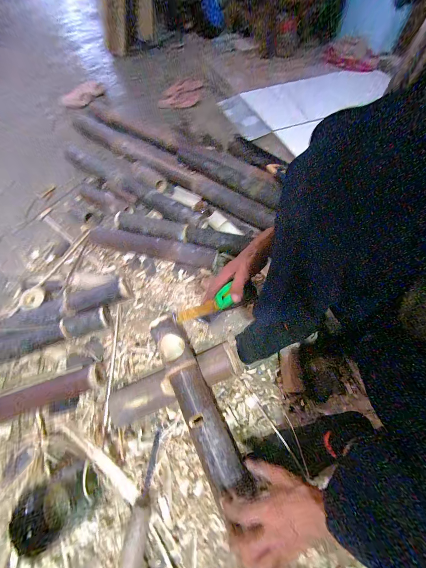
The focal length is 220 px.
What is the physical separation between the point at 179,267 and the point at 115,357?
1.029ft

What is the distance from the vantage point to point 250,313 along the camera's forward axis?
2.097 ft

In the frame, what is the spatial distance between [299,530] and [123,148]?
1.225 meters

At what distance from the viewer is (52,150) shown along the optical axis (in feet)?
2.788

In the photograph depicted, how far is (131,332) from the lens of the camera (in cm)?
63.3

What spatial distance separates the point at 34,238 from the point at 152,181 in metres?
0.465

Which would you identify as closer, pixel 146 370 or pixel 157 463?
pixel 157 463

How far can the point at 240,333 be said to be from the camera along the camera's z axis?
0.624m

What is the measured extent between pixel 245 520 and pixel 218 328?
14.79 inches

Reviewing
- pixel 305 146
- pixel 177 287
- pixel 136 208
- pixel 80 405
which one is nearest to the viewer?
pixel 80 405

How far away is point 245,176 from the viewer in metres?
0.757

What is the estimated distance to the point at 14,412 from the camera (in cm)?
53.4

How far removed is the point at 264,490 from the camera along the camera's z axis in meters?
0.371

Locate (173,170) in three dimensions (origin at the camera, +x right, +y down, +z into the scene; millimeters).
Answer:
(-152, -437, 856)

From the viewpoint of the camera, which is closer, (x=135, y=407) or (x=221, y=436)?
(x=221, y=436)

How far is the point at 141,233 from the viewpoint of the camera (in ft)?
2.379

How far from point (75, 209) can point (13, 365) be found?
558mm

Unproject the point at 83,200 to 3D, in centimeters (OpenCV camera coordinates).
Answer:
(-49.0, -31.6, 84.1)

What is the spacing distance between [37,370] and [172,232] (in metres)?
0.524

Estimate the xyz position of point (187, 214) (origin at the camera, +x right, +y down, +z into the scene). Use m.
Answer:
(-0.088, -0.238, 0.765)

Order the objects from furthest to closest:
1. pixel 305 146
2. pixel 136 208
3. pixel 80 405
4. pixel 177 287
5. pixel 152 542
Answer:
pixel 305 146
pixel 136 208
pixel 177 287
pixel 80 405
pixel 152 542

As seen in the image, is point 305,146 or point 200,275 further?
point 305,146

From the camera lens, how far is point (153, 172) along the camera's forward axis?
851 mm
